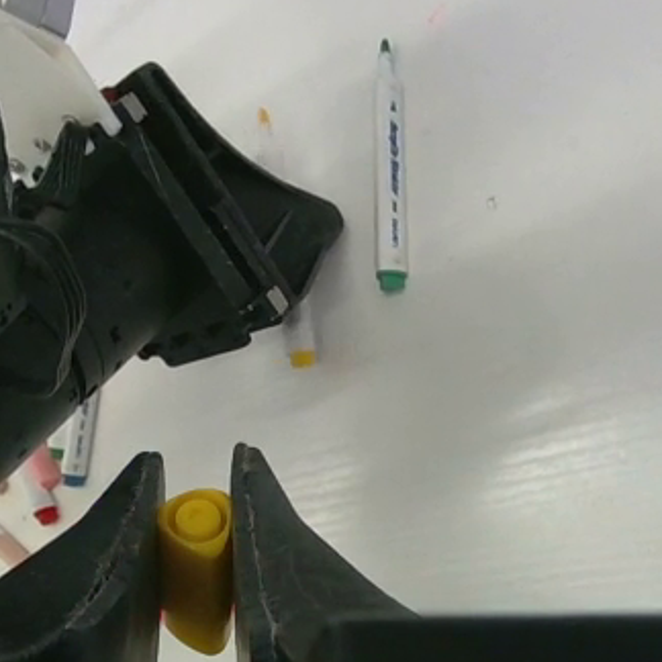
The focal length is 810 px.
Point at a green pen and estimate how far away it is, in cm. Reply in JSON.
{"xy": [387, 156], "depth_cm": 34.3}
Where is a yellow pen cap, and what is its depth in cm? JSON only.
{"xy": [199, 571], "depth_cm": 12.1}
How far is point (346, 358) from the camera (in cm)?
35.1
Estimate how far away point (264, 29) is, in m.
0.401
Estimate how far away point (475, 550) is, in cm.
30.6
